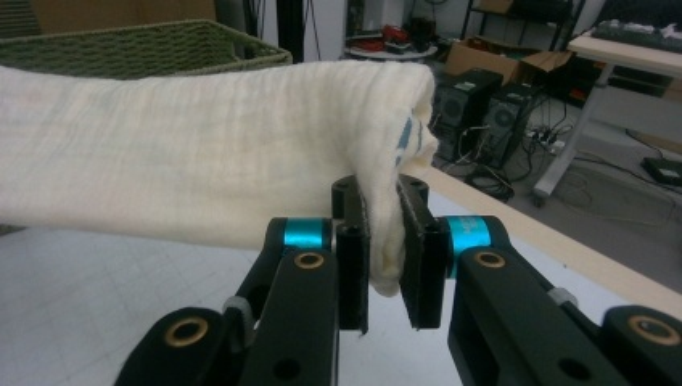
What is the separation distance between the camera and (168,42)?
0.586 meters

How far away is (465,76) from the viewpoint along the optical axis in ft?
5.675

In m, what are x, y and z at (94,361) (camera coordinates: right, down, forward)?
(-0.176, 0.121, 0.248)

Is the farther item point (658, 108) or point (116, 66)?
point (658, 108)

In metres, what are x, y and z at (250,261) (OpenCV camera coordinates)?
(-0.085, 0.065, 0.330)

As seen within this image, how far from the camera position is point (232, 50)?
1.897ft

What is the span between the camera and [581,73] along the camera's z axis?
2339mm

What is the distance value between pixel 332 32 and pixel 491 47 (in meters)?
1.187

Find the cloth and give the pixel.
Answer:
[200,151]

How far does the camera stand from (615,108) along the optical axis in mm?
1507

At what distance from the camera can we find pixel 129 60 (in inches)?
22.04

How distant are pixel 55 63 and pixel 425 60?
306.2 centimetres

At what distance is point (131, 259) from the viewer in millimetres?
324

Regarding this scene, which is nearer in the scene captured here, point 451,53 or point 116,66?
point 116,66

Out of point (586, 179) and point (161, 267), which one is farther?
point (586, 179)

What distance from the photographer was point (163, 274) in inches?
12.30

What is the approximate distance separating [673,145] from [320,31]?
219.0 centimetres

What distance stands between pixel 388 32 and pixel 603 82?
5.752 feet
